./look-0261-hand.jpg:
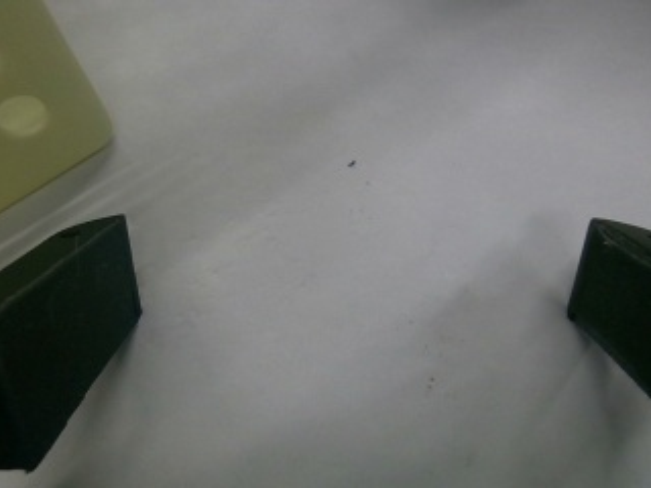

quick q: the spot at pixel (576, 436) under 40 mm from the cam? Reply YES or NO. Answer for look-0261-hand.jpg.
NO
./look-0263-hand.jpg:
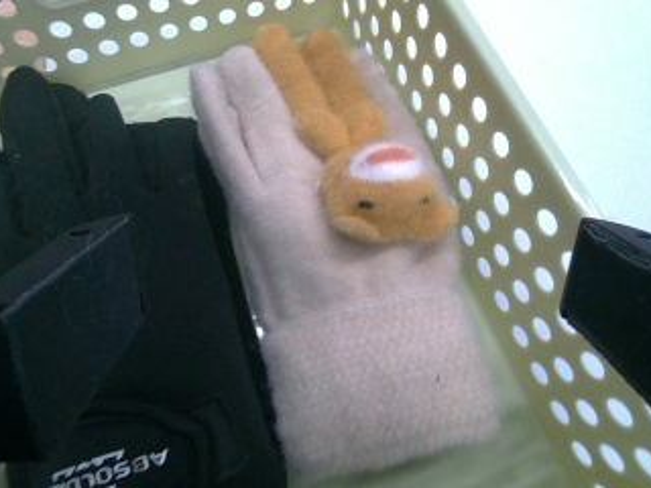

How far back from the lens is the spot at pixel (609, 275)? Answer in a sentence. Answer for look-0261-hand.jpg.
The depth of the spot at pixel (609, 275) is 75 mm.
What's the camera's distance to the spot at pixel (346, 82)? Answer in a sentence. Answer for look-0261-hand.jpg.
Along the camera's viewing axis, the spot at pixel (346, 82) is 122 mm out.
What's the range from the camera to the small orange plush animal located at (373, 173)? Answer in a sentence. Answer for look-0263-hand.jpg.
The distance between the lens and the small orange plush animal located at (373, 173) is 146 mm.
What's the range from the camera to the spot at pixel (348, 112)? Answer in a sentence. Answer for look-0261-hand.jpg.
As far as I can tell, the spot at pixel (348, 112) is 118 mm from the camera.
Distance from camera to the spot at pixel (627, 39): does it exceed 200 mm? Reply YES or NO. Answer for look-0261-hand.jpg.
NO
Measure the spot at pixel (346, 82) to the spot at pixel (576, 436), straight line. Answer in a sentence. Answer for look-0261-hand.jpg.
The spot at pixel (576, 436) lies at a distance from the spot at pixel (346, 82) of about 100 mm.
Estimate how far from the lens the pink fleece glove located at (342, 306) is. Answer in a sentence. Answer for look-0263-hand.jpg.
The camera sees the pink fleece glove located at (342, 306) at a depth of 149 mm.
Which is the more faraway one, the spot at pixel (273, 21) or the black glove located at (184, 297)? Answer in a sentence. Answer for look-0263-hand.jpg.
Comparing the spot at pixel (273, 21) with the black glove located at (184, 297), the object at greater depth is the spot at pixel (273, 21).
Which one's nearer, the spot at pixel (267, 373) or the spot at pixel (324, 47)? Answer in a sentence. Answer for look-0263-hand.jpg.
Of the spot at pixel (267, 373) and the spot at pixel (324, 47), nearest the camera position is the spot at pixel (267, 373).
